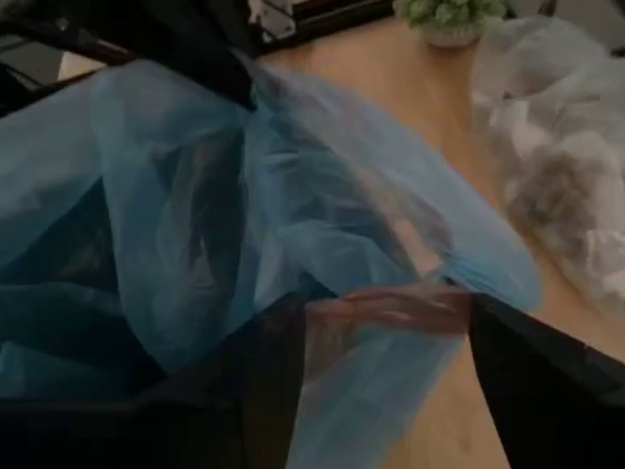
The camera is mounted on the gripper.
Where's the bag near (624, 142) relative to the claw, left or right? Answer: right
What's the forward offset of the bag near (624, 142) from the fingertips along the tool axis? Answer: 28.7 cm
